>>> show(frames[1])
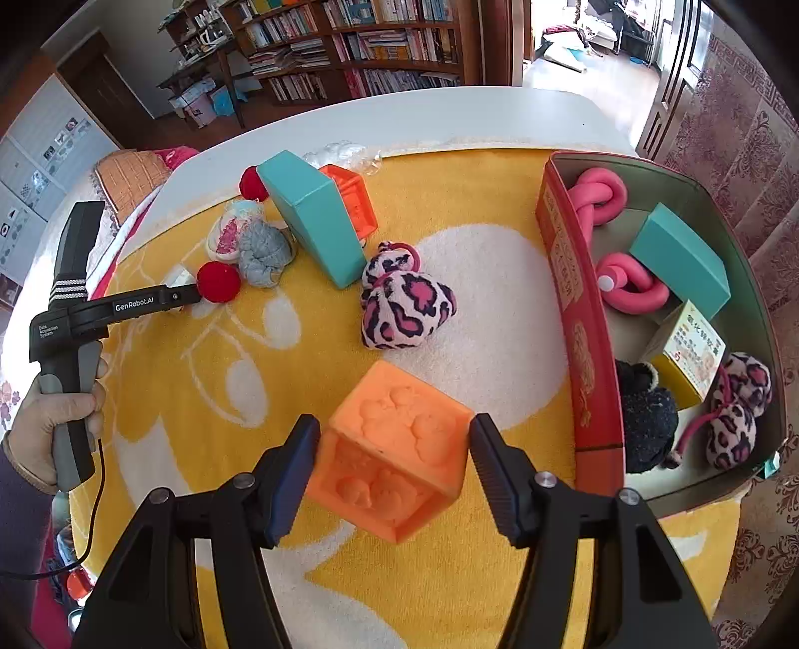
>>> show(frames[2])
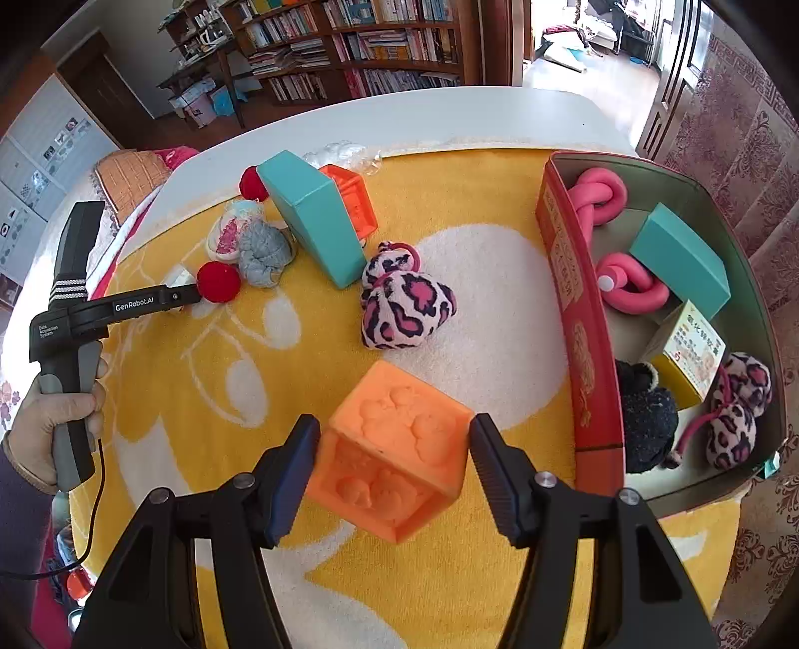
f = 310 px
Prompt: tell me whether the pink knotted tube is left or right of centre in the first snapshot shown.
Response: right

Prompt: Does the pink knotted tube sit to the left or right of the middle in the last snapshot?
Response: right

